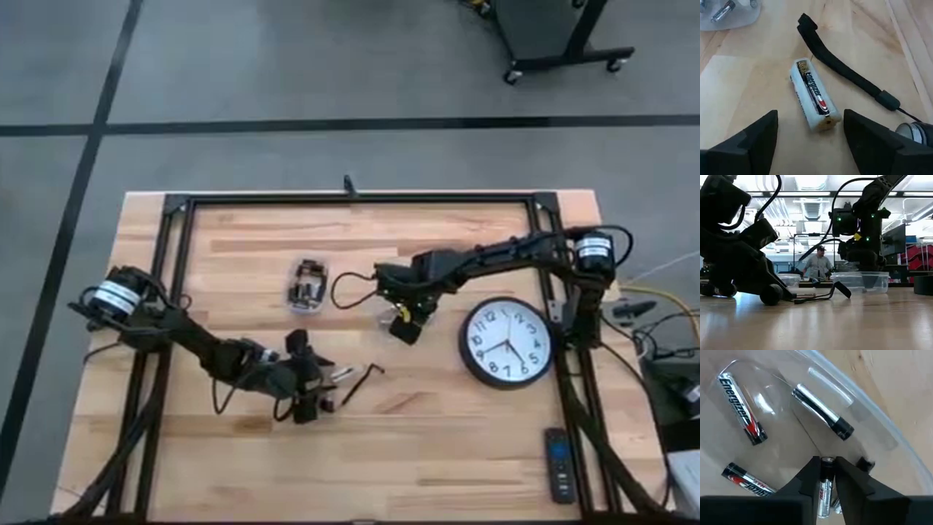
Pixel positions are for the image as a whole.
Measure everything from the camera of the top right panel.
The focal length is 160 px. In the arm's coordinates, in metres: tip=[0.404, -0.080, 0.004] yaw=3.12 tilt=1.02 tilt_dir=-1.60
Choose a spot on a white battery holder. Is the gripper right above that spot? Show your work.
White battery holder: pixel (814, 95)
Spot straight below the gripper: (811, 117)
Gap right in the image: about 0.002 m
Gap up in the image: about 0.010 m
Image right, in the arm's axes = (cos(yaw), sin(yaw)) = (cos(3.12), sin(3.12)) = (-1.000, 0.022)
Image up, in the arm's axes = (-sin(yaw), cos(yaw)) = (-0.022, -1.000)
Move = gap right * image right + gap up * image up = 0.002 * (-1.000, 0.022) + 0.010 * (-0.022, -1.000) = (-0.002, -0.010) m
New position = tip + move = (0.404, -0.080) + (-0.002, -0.010) = (0.402, -0.090) m
Distance to move = sqrt((-0.002)^2 + (-0.010)^2) = 0.010 m
Lined up (within 0.02 m)? 0.010 < 0.02, so yes
